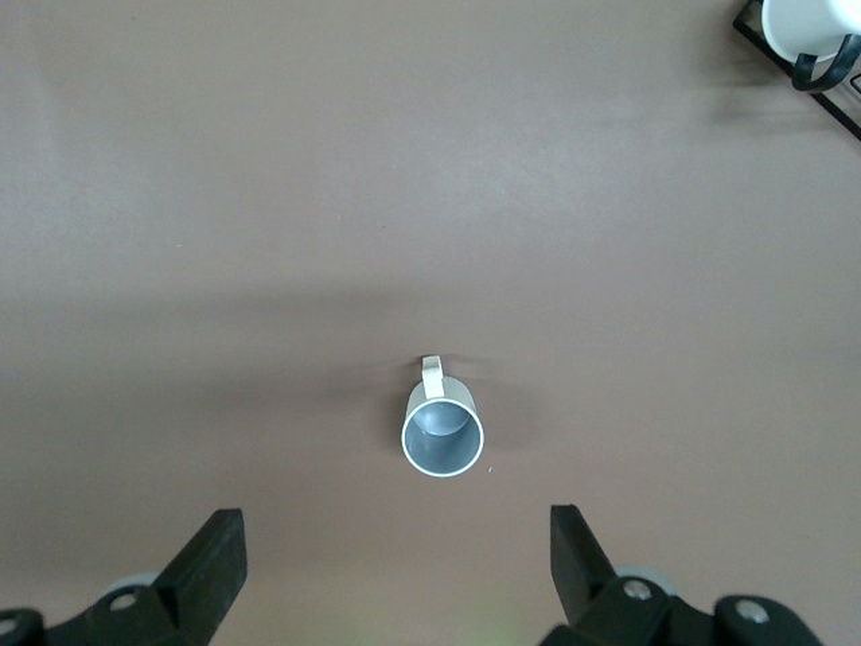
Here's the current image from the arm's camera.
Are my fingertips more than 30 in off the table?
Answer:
No
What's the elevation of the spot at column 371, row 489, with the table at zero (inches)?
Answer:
0.0
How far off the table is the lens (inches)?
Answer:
22.8
